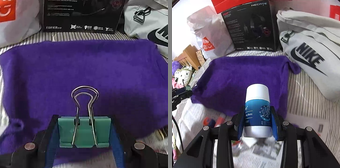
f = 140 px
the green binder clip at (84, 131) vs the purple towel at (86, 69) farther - the purple towel
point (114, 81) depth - 27.7 centimetres
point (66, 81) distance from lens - 25.6 centimetres
